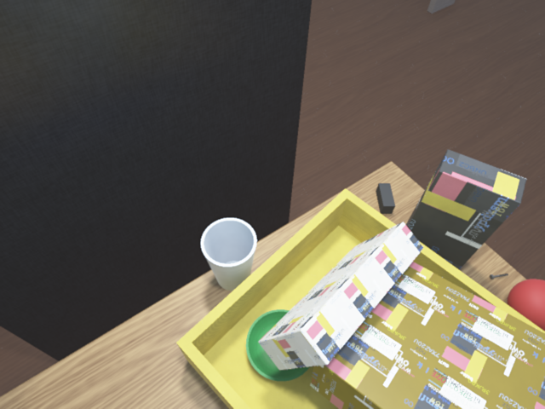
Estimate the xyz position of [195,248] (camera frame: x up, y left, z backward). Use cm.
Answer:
(-11.4, 20.0, -103.7)

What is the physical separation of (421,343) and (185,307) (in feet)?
0.99

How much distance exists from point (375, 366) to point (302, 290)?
187 millimetres

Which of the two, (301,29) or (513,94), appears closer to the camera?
(301,29)

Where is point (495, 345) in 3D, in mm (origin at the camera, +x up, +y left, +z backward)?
(-139, -220, -395)

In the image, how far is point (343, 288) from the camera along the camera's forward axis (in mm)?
380

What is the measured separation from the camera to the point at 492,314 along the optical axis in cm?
42.1

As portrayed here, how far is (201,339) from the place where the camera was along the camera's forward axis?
459 mm

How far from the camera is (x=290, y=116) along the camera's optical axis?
88.5 centimetres

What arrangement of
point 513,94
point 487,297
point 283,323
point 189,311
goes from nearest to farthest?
1. point 283,323
2. point 487,297
3. point 189,311
4. point 513,94

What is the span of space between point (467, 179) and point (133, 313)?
930mm

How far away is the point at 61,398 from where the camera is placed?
473 mm

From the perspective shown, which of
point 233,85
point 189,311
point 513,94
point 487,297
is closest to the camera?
point 487,297

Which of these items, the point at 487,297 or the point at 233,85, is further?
the point at 233,85

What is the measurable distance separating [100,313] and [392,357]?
0.81 metres

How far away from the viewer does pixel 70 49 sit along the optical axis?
0.51 metres

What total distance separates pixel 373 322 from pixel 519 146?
60.76 inches

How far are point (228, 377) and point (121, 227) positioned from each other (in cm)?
43.6

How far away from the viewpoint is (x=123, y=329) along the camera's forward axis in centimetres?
52.1

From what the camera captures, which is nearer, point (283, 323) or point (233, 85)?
point (283, 323)

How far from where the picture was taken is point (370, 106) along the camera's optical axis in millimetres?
1737

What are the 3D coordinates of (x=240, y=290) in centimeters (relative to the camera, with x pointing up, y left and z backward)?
(-10.2, 3.8, -47.6)

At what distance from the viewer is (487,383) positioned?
0.37 m
